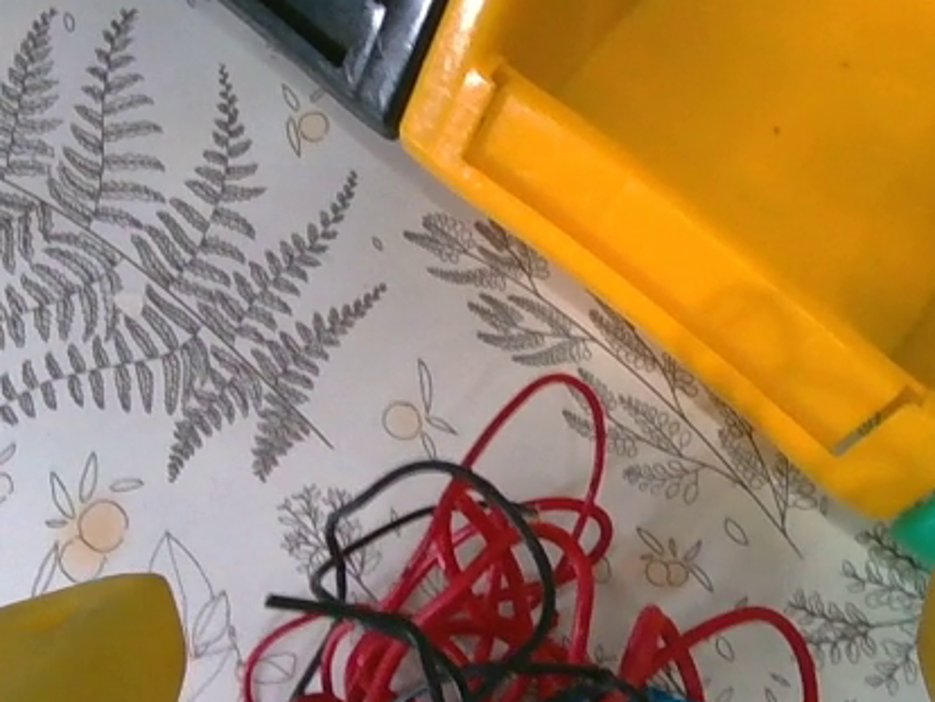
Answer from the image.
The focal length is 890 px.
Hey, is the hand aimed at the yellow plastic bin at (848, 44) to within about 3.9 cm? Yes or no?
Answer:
no
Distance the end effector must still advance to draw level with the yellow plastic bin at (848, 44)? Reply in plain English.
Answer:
In the pointing direction, the distance still to close between the jaws and the yellow plastic bin at (848, 44) is 14.8 cm.
